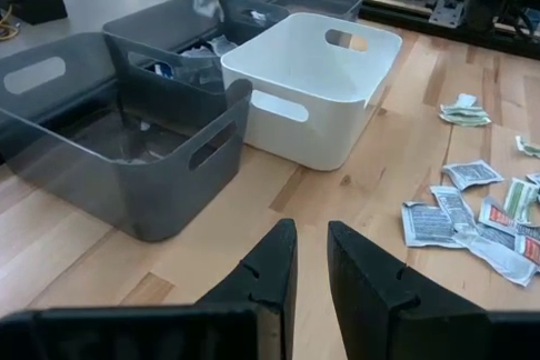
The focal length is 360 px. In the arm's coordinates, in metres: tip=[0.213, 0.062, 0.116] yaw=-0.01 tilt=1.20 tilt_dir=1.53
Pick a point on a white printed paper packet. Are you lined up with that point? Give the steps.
White printed paper packet: pixel (428, 226)
Going straight down, the gripper lands: below the picture
Gap right in the picture ≈ 0.126 m
Gap up in the picture ≈ 0.131 m
Picture right, in the arm's axes = (cos(yaw), sin(yaw)) = (cos(-0.01), sin(-0.01)) = (1.000, -0.010)
Picture up, in the arm's axes = (-sin(yaw), cos(yaw)) = (0.010, 1.000)
Move = gap right * picture right + gap up * picture up = 0.126 * (1.000, -0.010) + 0.131 * (0.010, 1.000) = (0.127, 0.130) m
Goal = tip + move = (0.213, 0.062) + (0.127, 0.130) = (0.340, 0.192) m
Length of the move = sqrt(0.127^2 + 0.130^2) = 0.182 m
Lined up (within 0.02 m)? 0.182 >= 0.02, so no
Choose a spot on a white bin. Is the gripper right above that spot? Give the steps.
White bin: pixel (317, 79)
Going straight down, the gripper lands: below the picture
Gap right in the picture ≈ 0.047 m
Gap up in the picture ≈ 0.381 m
Picture right, in the arm's axes = (cos(yaw), sin(yaw)) = (cos(-0.01), sin(-0.01)) = (1.000, -0.010)
Picture up, in the arm's axes = (-sin(yaw), cos(yaw)) = (0.010, 1.000)
Move = gap right * picture right + gap up * picture up = 0.047 * (1.000, -0.010) + 0.381 * (0.010, 1.000) = (0.051, 0.381) m
Goal = tip + move = (0.213, 0.062) + (0.051, 0.381) = (0.264, 0.443) m
Length of the move = sqrt(0.051^2 + 0.381^2) = 0.384 m
Lined up (within 0.02 m)? 0.384 >= 0.02, so no
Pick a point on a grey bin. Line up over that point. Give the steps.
Grey bin: pixel (127, 145)
Going straight down, the gripper lands: below the picture
Gap right in the picture ≈ -0.159 m
Gap up in the picture ≈ 0.225 m
Picture right, in the arm's axes = (cos(yaw), sin(yaw)) = (cos(-0.01), sin(-0.01)) = (1.000, -0.010)
Picture up, in the arm's axes = (-sin(yaw), cos(yaw)) = (0.010, 1.000)
Move = gap right * picture right + gap up * picture up = -0.159 * (1.000, -0.010) + 0.225 * (0.010, 1.000) = (-0.157, 0.227) m
Goal = tip + move = (0.213, 0.062) + (-0.157, 0.227) = (0.056, 0.289) m
Length of the move = sqrt((-0.157)^2 + 0.227^2) = 0.276 m
Already lined up (within 0.02 m)? 0.276 >= 0.02, so no
